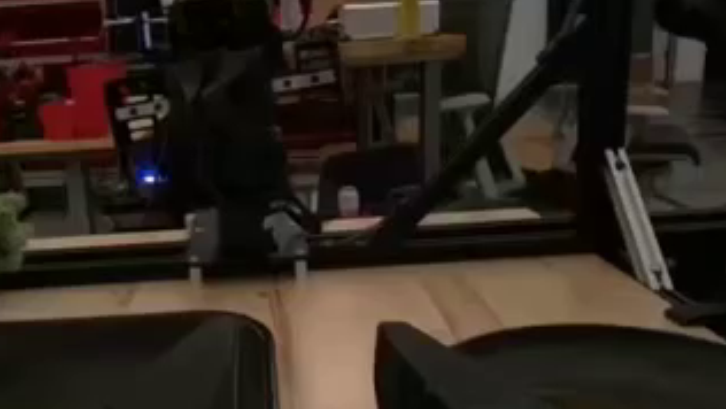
Judging by depth only, is point <53, 111> nearer to the viewer than point <228, 357>? Write 1 for yes and 0 for no.
0
Distance from point <387, 380> to point <345, 17>? Use m. Leave out the unit.
2.180
distance from camera to point <345, 17>? Use m. Leave out the unit.
2.205
Identify whichever of point <387, 380> and point <609, 21> lies farther from the camera.
point <609, 21>
Find the distance between point <42, 88> and the camera. Use m. Leave out the unit.
2.199
